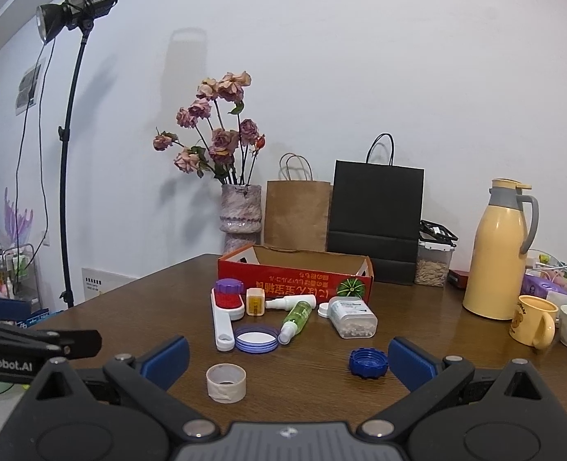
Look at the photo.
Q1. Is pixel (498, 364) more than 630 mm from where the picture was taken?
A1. no

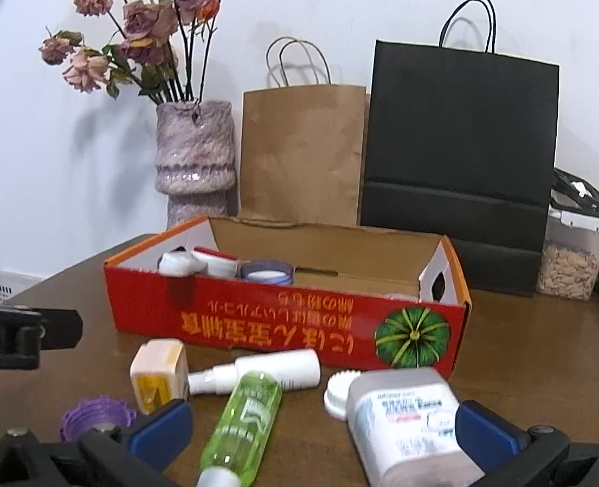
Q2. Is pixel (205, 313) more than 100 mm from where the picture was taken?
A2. yes

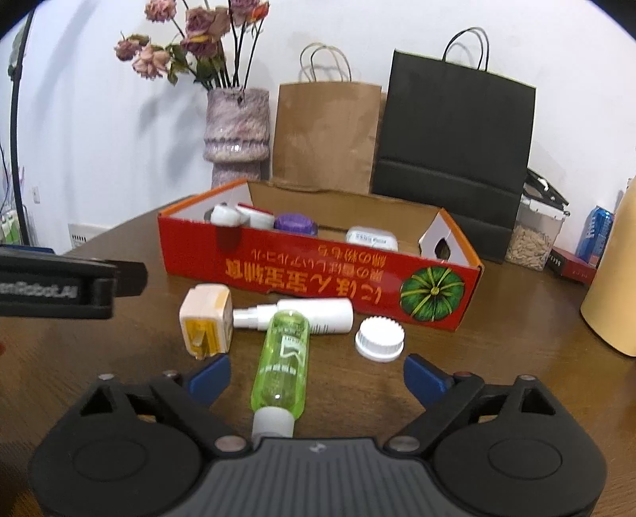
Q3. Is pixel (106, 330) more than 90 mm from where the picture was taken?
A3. yes

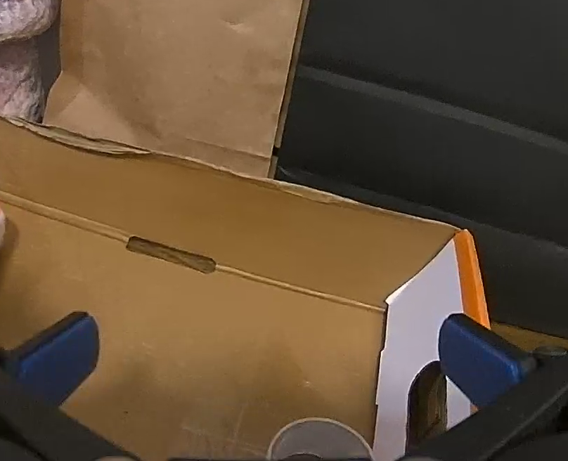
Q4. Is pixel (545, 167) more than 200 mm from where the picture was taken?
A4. yes

